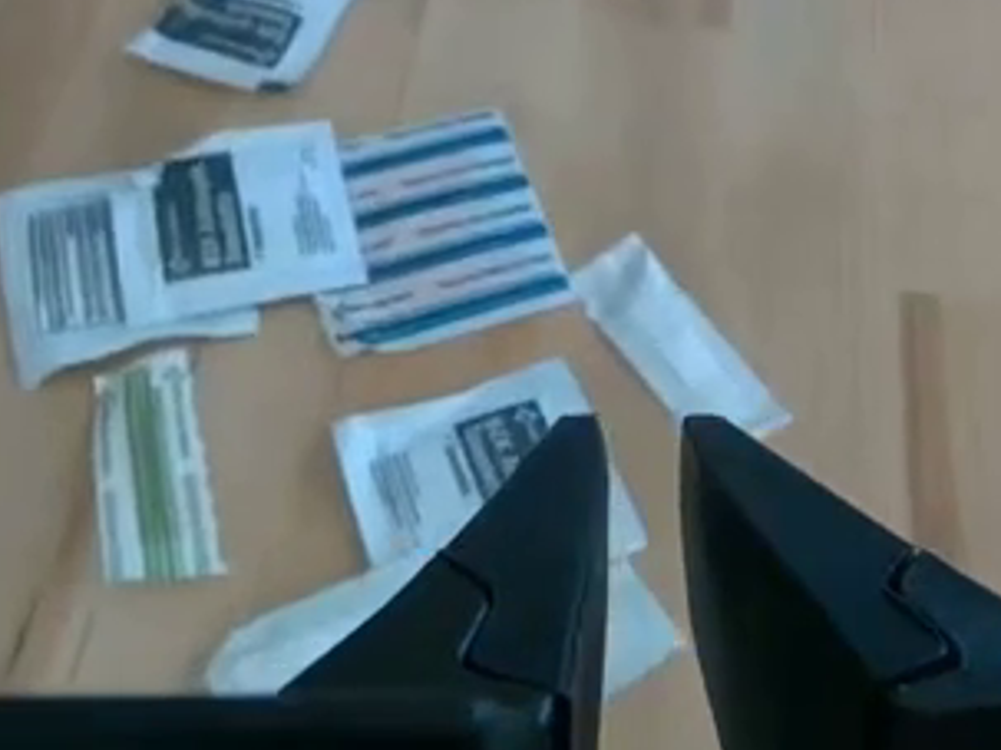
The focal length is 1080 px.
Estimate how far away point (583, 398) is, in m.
0.248
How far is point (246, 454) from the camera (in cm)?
23.7
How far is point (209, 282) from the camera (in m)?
0.253
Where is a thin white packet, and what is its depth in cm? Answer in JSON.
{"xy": [688, 365], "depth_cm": 25.4}
